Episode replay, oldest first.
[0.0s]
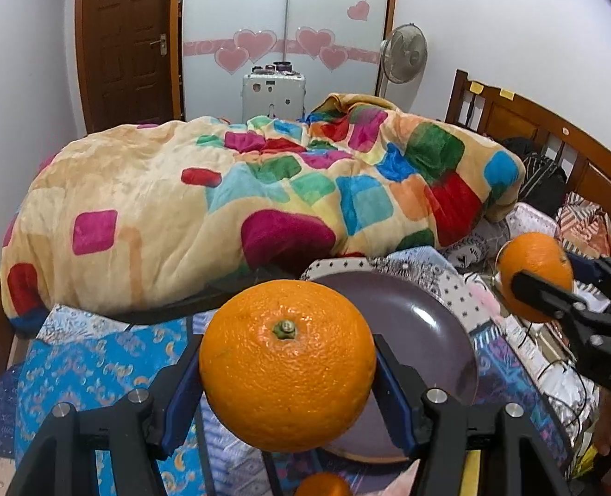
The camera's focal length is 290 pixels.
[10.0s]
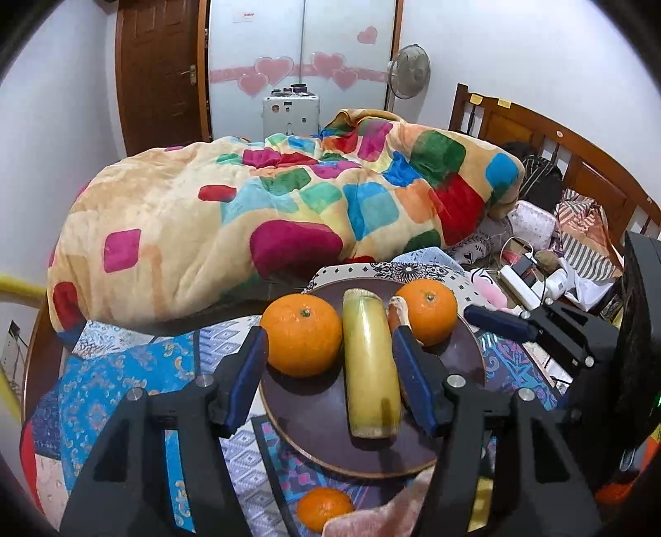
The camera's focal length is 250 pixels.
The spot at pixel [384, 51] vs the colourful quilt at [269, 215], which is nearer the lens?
colourful quilt at [269, 215]
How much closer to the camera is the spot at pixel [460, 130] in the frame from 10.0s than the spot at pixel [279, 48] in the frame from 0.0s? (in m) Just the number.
0.259
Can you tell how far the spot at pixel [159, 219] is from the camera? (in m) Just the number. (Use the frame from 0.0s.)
0.422
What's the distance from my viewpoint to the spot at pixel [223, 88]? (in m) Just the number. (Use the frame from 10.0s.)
1.355
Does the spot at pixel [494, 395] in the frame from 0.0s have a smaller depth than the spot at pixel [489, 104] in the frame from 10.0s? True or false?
True
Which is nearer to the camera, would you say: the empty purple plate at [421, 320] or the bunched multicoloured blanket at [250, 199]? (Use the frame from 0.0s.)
empty purple plate
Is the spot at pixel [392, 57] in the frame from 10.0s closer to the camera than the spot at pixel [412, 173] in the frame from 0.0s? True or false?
False
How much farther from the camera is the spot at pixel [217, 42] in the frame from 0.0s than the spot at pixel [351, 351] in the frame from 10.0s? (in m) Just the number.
1.255
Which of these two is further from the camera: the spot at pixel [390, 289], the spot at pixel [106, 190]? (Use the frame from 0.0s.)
spot at pixel [106, 190]
